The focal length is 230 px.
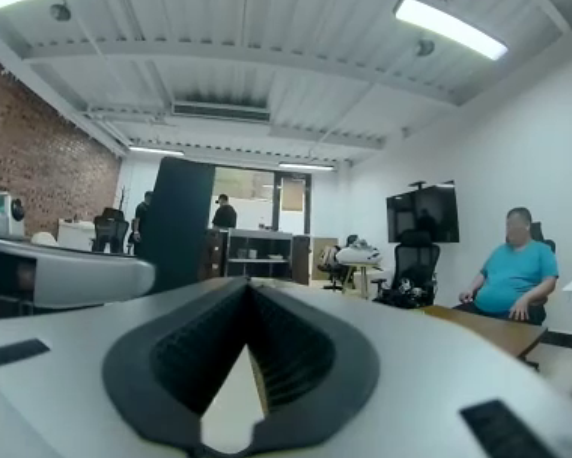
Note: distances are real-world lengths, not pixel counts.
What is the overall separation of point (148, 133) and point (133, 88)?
1353 millimetres

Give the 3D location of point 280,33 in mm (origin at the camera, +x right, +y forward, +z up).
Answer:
(19, 1540, 1696)

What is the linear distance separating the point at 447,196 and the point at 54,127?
17.838 ft

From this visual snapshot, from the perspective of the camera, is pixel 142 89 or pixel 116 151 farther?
pixel 116 151

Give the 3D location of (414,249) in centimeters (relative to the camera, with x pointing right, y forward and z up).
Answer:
(151.4, 266.2, -29.0)

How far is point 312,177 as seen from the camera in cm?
447.9

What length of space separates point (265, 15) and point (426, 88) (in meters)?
2.05

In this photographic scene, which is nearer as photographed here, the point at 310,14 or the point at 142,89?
the point at 310,14

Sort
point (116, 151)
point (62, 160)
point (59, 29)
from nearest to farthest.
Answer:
point (59, 29) → point (62, 160) → point (116, 151)

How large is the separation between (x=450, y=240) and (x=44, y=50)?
209.00 inches

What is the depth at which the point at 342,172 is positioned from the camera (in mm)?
4573

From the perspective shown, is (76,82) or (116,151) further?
(116,151)

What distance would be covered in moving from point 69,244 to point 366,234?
16.399 ft

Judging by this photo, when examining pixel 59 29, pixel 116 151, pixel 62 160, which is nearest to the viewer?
pixel 59 29

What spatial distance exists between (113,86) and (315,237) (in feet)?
13.97

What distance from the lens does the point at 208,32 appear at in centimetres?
145.0

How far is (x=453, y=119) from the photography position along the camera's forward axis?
8.233 ft

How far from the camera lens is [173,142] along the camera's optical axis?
147.96 inches

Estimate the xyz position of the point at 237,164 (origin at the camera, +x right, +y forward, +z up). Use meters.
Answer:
(-0.924, 4.142, 1.203)

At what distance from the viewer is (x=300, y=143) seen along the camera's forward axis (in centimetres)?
388.6

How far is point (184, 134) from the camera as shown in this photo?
3464mm

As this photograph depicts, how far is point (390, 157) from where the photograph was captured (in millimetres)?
3750

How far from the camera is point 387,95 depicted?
251.4 centimetres
